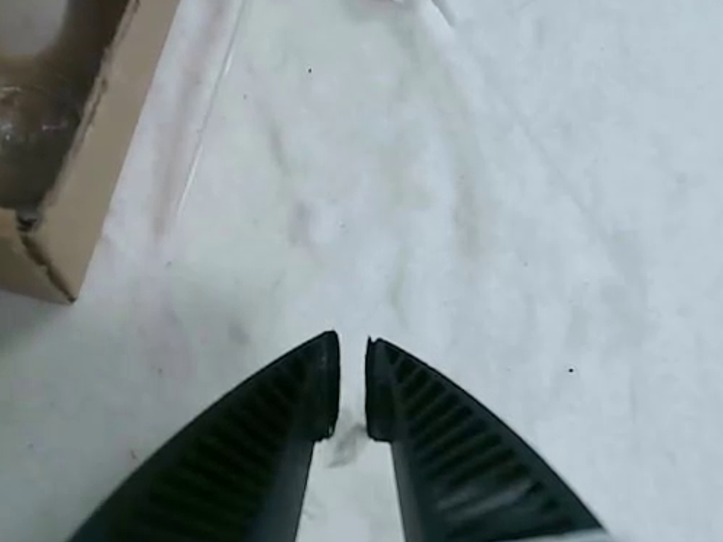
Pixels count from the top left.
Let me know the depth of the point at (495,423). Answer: 10.9 centimetres.
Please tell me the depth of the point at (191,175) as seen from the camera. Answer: 19.9 centimetres.
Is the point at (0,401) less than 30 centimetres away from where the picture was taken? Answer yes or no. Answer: Yes.
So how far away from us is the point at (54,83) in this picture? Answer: 18.6 centimetres.
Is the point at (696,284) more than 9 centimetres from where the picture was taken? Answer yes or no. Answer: Yes.
